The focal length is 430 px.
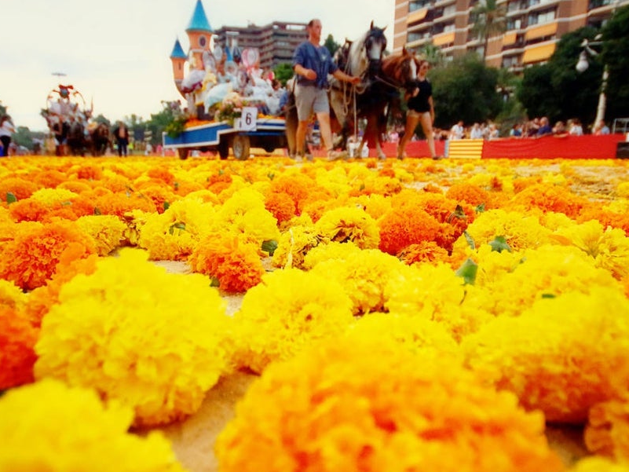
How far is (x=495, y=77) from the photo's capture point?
50.0m

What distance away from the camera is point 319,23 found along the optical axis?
9834mm

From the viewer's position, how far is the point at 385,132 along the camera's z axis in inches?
481

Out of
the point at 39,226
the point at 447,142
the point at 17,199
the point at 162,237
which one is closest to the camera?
the point at 39,226

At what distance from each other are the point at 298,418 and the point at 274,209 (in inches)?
110

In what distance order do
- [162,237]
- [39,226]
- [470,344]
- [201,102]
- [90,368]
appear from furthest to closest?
[201,102], [162,237], [39,226], [470,344], [90,368]

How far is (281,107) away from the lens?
15.6 metres

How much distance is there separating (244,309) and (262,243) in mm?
1447

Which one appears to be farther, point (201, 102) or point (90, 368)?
point (201, 102)

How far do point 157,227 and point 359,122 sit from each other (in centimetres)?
974

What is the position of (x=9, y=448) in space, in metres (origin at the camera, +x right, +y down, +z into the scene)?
(-0.48, 0.34, 0.67)

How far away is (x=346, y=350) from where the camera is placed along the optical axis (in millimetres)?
1004

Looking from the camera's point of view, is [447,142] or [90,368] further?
[447,142]

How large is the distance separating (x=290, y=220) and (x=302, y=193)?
2.00 feet

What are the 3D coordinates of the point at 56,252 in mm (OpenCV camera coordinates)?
(-1362, 87, 2259)

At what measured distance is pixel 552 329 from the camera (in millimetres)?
1142

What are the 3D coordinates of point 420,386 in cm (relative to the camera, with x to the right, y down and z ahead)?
(22, 31, 91)

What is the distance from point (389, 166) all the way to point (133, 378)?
22.9 ft

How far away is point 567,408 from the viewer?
120 centimetres

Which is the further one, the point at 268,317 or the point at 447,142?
the point at 447,142

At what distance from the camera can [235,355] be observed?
1565 mm

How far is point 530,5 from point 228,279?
8433 centimetres

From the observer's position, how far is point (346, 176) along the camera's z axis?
5.95m
